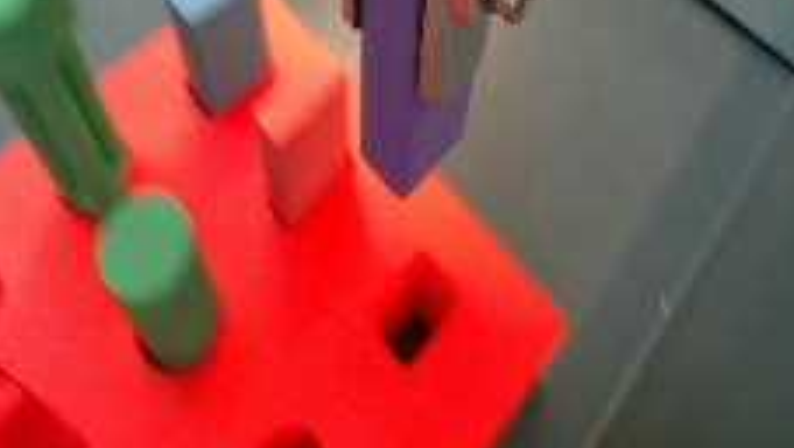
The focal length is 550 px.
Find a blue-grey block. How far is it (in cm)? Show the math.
Location: (218, 19)
Edges: (181, 38), (261, 13)
Apparent span = √((261 − 181)² + (38 − 13)²) = 84 px
Actual span ≈ 3.9 cm
Depth = focal length × actual span ÷ apparent span = 550 × 3.9 ÷ 84 = 25.5 cm
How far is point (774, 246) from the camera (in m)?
0.254
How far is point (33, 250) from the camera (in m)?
0.244
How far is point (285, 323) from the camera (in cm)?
23.3
